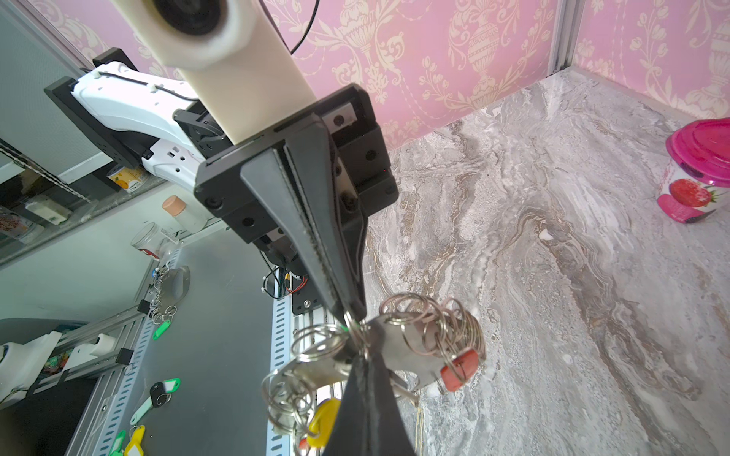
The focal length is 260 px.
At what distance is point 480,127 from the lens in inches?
24.79

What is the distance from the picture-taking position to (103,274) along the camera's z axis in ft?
3.008

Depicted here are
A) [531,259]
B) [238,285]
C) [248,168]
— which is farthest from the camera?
[238,285]

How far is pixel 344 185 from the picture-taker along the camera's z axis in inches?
5.69

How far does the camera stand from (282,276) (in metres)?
0.568

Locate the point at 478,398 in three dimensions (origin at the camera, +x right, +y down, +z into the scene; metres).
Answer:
(0.144, 0.214, 0.332)

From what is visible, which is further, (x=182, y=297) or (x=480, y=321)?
(x=182, y=297)

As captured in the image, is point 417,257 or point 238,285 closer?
point 417,257

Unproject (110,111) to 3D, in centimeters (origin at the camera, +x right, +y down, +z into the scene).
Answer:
(-29.9, -12.0, 29.8)

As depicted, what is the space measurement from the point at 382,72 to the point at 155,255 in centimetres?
80.7

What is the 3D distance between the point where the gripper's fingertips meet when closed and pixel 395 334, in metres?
0.019

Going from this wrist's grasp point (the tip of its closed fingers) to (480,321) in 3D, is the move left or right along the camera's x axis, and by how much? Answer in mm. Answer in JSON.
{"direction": "right", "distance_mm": 170}

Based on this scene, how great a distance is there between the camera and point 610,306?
0.339 metres

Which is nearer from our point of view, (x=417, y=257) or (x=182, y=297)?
(x=417, y=257)

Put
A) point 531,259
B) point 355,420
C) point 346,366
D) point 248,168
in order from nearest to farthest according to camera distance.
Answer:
point 355,420, point 346,366, point 248,168, point 531,259

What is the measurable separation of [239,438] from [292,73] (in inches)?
19.98

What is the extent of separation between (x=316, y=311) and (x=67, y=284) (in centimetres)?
107.9

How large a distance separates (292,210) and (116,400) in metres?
0.734

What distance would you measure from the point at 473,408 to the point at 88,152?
3.247 ft

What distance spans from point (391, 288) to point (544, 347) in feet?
0.758

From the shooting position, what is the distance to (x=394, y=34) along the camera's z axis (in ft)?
1.917

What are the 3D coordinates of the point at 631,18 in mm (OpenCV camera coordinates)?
(526, -380, 510)

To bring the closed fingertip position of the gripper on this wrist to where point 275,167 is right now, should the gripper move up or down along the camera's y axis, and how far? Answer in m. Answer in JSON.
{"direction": "up", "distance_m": 0.074}

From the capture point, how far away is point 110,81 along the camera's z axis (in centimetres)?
30.4

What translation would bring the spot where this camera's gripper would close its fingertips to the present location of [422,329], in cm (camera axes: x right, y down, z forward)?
(2.4, -0.8, 1.3)

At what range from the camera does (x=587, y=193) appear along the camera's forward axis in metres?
0.440

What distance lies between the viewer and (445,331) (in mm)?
109
